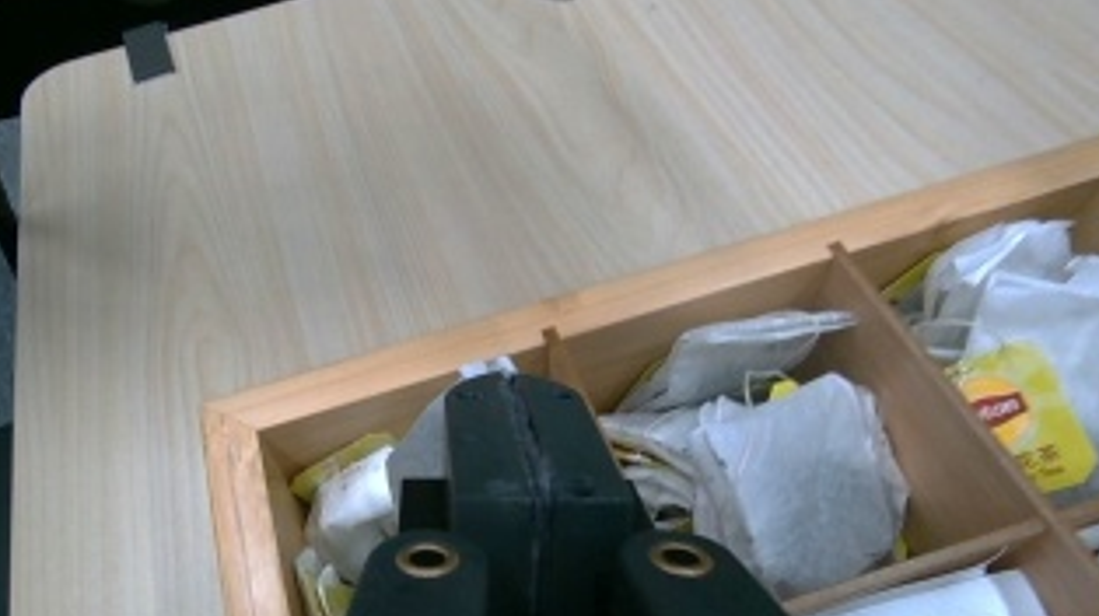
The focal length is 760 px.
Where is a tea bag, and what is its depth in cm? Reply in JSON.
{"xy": [722, 351], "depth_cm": 16.7}
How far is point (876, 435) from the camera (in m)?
0.167
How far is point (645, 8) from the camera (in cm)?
35.3
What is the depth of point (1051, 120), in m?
0.288
